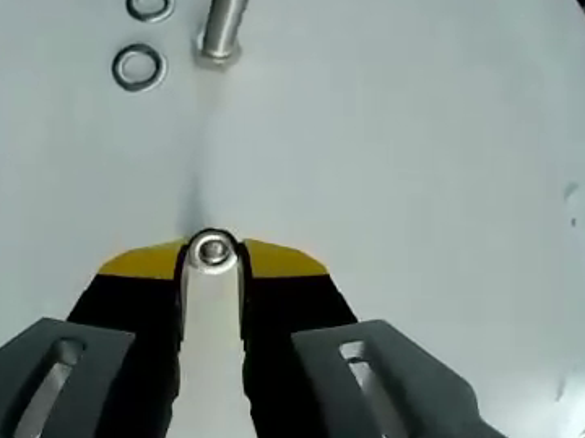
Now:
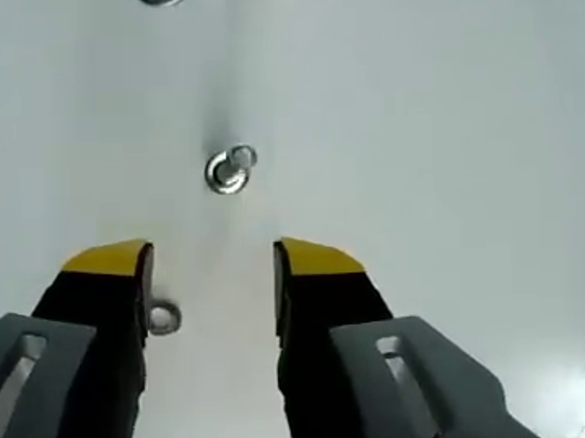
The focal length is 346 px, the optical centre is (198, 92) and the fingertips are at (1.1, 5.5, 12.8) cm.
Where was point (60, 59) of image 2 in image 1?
[47, 134]
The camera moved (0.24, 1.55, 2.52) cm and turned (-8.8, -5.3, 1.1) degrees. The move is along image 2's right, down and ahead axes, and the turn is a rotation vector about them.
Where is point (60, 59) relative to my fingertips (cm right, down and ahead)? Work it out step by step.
Match in image 1: (47, 134)
Lens distortion: too large to triangulate
Depth by eye ≈ 17.8 cm
Right of the camera ≈ -7.5 cm
Down from the camera ≈ -1.8 cm
From the fingertips = (right, down, depth) − fingertips = (-7.5, -1.8, 17.8) − (1.1, 5.5, 12.8) = (-8.6, -7.3, 5.0) cm
Would closing now pinch that exact spot? no
